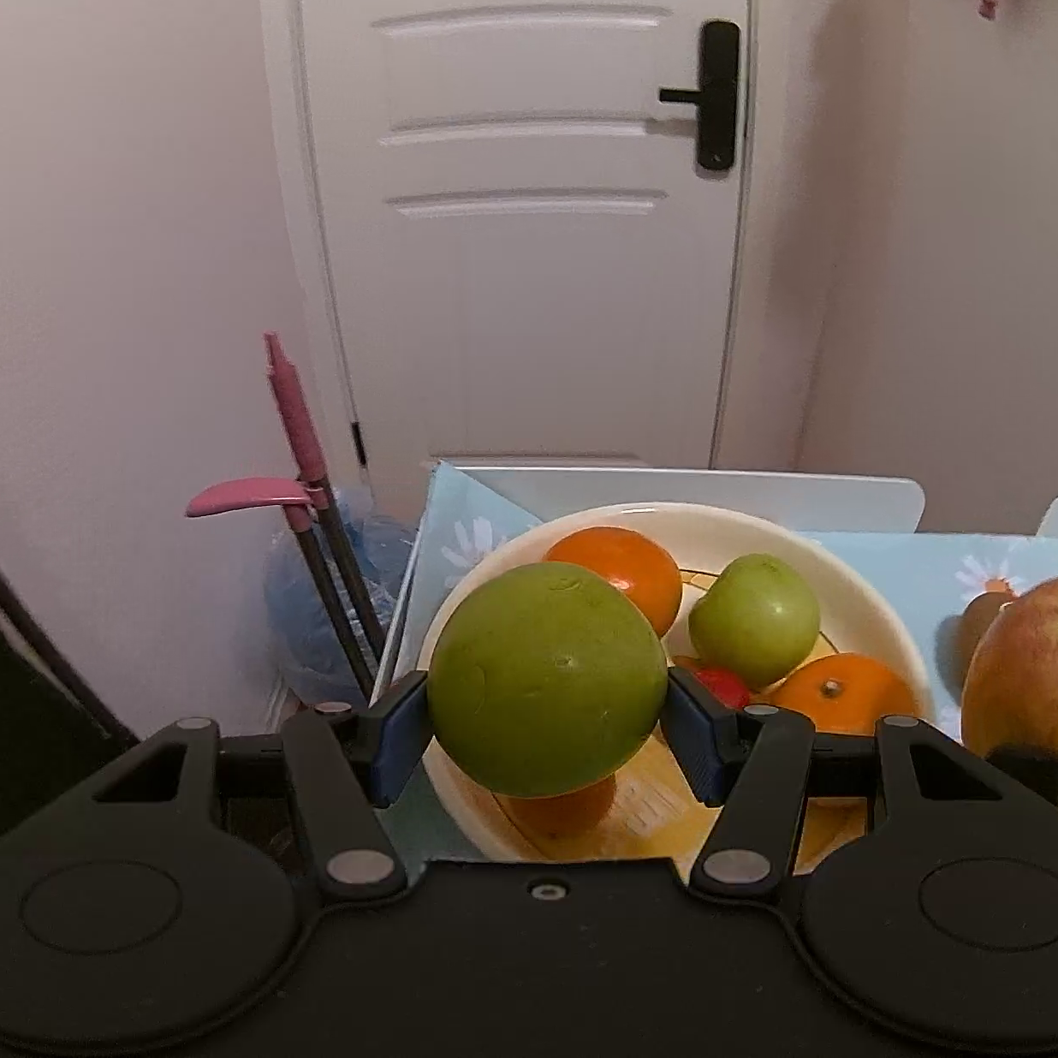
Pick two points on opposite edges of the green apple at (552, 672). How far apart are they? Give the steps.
Physical size ≈ 5.1 cm
Edges: (458, 766), (627, 598)
Size in pixels = √((627 − 458)² + (766 − 598)²) = 238 px
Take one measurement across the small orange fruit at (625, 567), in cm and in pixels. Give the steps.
Physical size ≈ 5.1 cm
Edges: (574, 533), (679, 604)
Size in pixels = √((679 − 574)² + (604 − 533)²) = 127 px
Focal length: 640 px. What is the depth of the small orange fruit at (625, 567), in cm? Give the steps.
Distance from the camera = focal length × physical size ÷ size in pixels = 640 × 5.1 ÷ 127 = 25.7 cm
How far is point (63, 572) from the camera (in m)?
0.529
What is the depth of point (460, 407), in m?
1.277
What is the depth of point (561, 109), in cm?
88.8
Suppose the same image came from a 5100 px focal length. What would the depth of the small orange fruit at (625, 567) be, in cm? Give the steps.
Distance from the camera = focal length × physical size ÷ size in pixels = 5100 × 5.1 ÷ 127 = 204.8 cm
